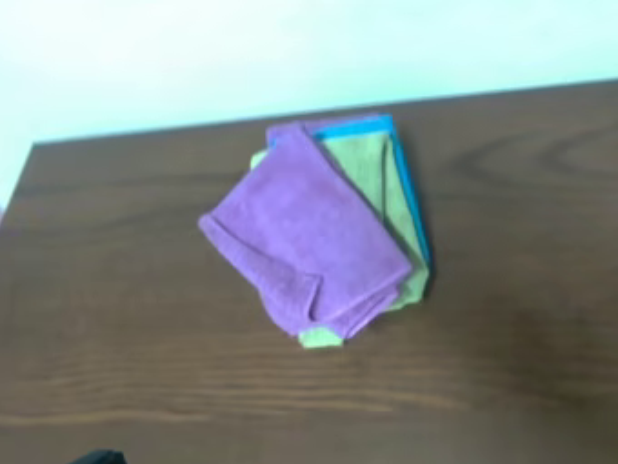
Could you tell me the width of the purple cloth @ x=293, y=228 (centimeters)? Leave out the unit.
10.9

